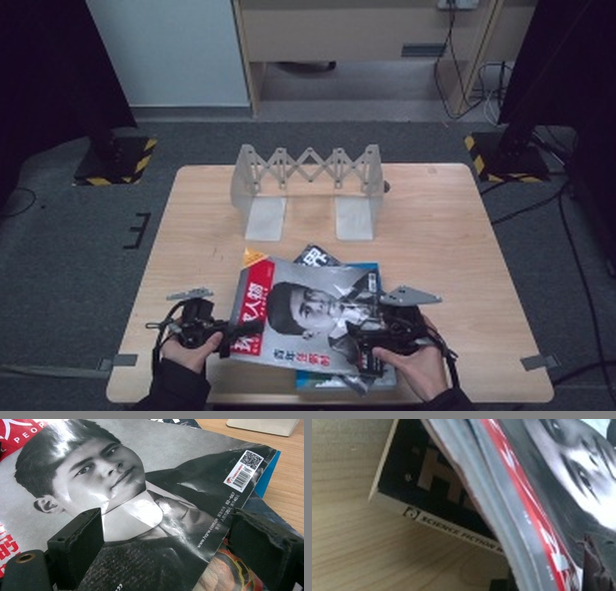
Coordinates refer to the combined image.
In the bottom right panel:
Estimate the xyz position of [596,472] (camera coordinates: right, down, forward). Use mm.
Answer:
(80, -20, 198)

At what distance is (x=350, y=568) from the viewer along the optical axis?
0.158m

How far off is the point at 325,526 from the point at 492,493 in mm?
107

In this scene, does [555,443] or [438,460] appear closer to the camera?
[438,460]

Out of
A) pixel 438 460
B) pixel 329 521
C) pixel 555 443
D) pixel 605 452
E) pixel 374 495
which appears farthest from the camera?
pixel 605 452

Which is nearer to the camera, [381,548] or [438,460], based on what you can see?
[438,460]

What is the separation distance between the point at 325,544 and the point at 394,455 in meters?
0.058

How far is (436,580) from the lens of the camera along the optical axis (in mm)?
176

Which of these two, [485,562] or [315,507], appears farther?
[485,562]

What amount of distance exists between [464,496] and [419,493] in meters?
0.019

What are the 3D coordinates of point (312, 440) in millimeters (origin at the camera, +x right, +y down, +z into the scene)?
(-70, -30, 181)

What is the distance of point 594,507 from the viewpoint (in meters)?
0.183

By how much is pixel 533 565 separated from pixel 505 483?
0.065ft

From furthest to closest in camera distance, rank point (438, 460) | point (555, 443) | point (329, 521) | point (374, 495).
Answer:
1. point (555, 443)
2. point (329, 521)
3. point (438, 460)
4. point (374, 495)

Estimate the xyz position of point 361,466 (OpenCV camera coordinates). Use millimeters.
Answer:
(-51, -19, 188)

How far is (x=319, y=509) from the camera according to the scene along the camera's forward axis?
0.541 feet

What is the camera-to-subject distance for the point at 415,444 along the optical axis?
0.444 ft

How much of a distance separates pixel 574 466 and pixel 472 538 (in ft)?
0.292

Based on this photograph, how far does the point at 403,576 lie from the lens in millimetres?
168

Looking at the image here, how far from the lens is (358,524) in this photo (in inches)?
6.71

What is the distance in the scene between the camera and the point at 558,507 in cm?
16.2

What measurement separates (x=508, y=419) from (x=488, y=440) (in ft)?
0.313

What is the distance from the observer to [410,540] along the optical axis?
7.09 inches
